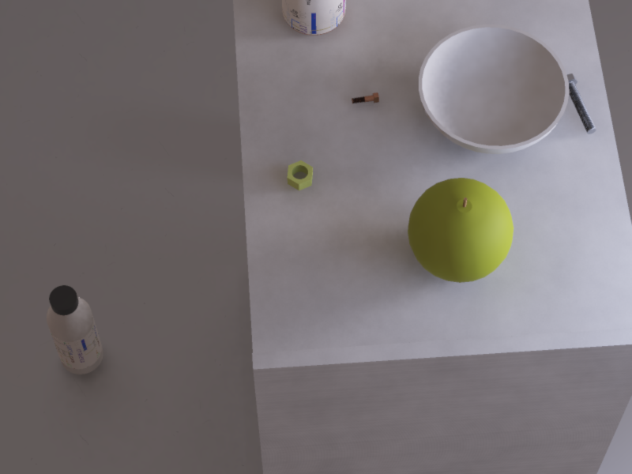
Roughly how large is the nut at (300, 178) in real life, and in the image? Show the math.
Physical size ≈ 2.4 cm
Opposite edges: (300, 160), (300, 189)
Apparent size = 189 - 160 = 29 px
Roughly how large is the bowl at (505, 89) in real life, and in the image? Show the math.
Physical size ≈ 11.8 cm
Opposite edges: (419, 89), (568, 89)
Apparent size = 568 - 419 = 149 px
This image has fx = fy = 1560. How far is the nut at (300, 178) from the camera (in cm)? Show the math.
Depth = focal length · physical size / apparent size = 1560 · 2.4 / 29 = 129.1 cm
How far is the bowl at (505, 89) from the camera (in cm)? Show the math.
Depth = focal length · physical size / apparent size = 1560 · 11.8 / 149 = 123.5 cm
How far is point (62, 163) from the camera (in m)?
1.93
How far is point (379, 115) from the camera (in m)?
1.26
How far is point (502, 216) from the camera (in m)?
1.15
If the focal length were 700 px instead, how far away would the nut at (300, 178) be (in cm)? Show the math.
Depth = focal length · physical size / apparent size = 700 · 2.4 / 29 = 57.9 cm
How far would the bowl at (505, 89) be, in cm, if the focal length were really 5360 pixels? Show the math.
Depth = focal length · physical size / apparent size = 5360 · 11.8 / 149 = 424.5 cm
